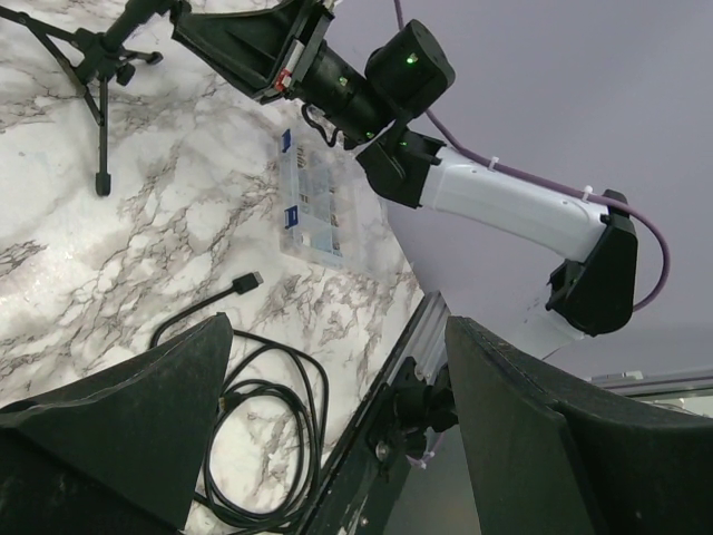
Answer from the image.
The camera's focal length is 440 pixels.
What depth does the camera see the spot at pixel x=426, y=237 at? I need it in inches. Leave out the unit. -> 34.6
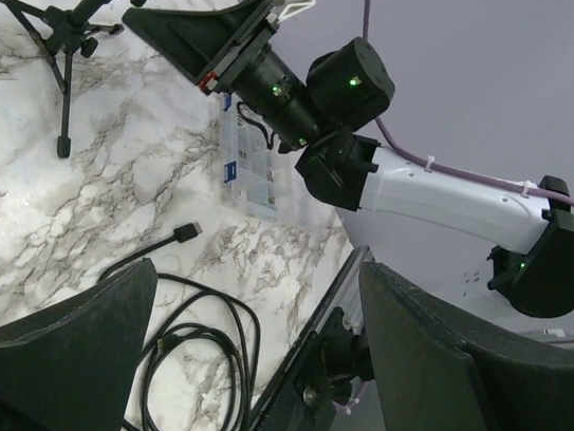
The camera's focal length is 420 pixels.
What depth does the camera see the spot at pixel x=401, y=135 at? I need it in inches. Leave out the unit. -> 31.1
